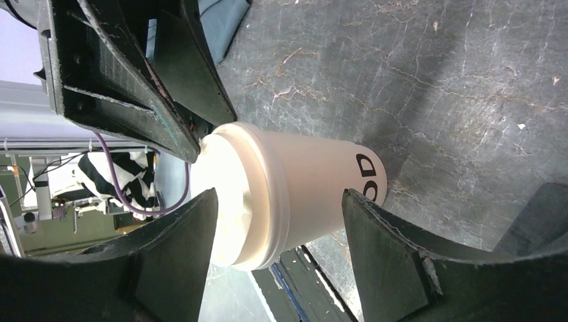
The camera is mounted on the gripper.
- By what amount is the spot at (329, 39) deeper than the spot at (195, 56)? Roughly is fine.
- by 6 cm
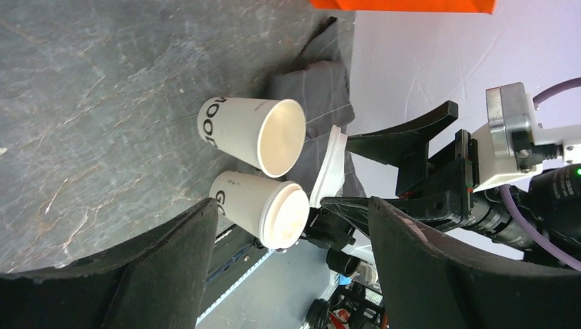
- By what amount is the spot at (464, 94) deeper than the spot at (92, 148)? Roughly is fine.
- by 35 cm
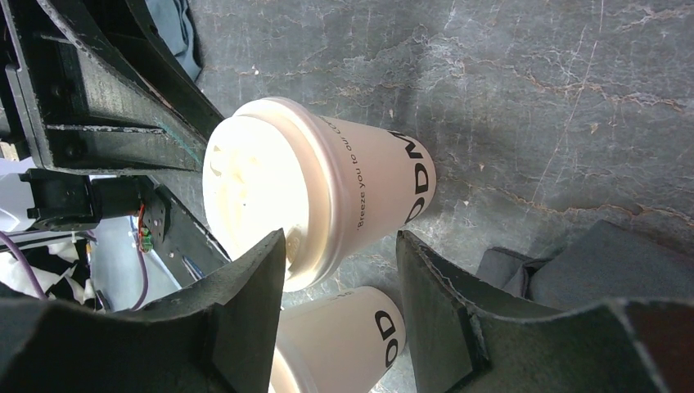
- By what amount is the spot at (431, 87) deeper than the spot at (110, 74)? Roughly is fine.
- by 6 cm
